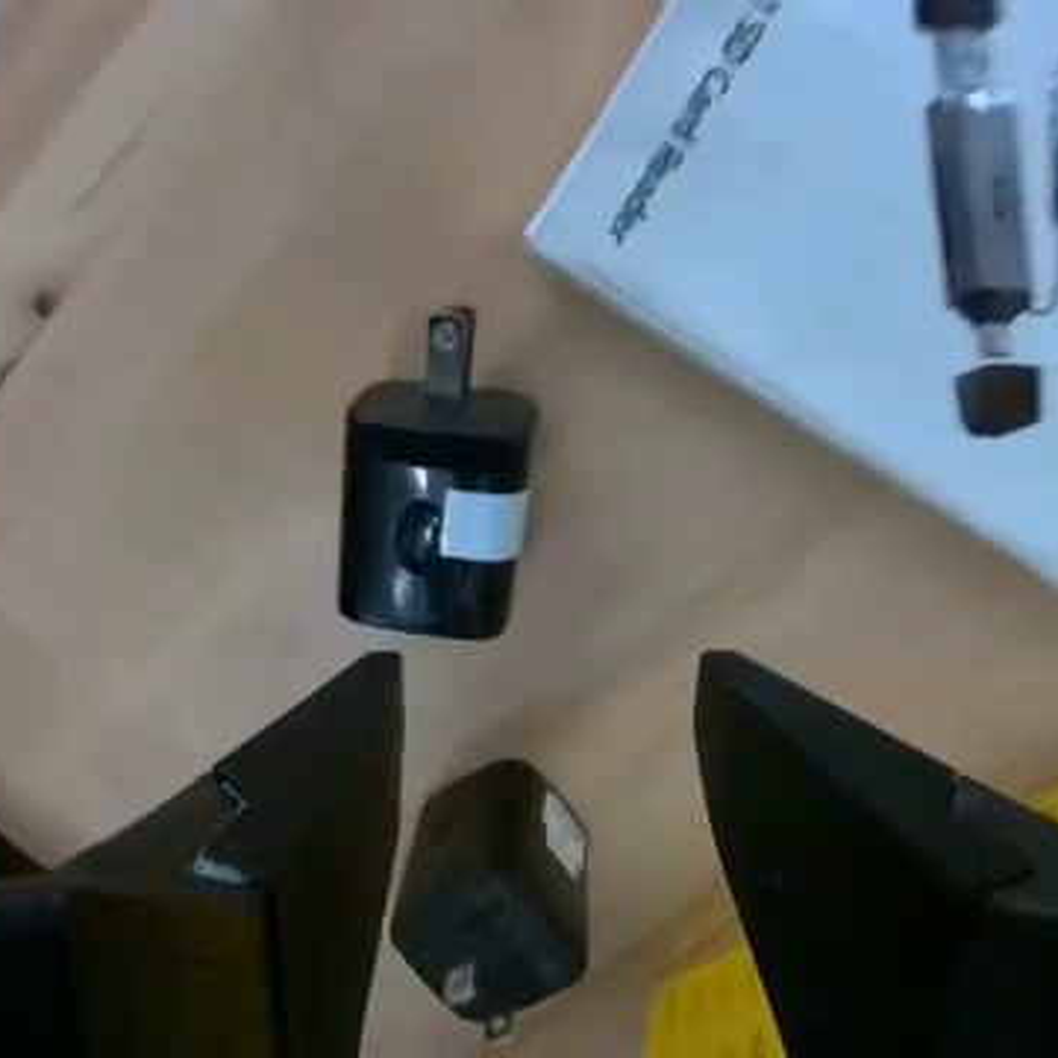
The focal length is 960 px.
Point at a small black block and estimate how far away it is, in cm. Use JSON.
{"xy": [489, 918], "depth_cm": 18.2}
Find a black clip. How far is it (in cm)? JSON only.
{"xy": [442, 527], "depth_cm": 16.0}
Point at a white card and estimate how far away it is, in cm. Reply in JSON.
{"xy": [1003, 265], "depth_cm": 15.2}
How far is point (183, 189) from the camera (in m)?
0.178
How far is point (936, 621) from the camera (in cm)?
19.3
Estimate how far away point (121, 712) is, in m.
0.223
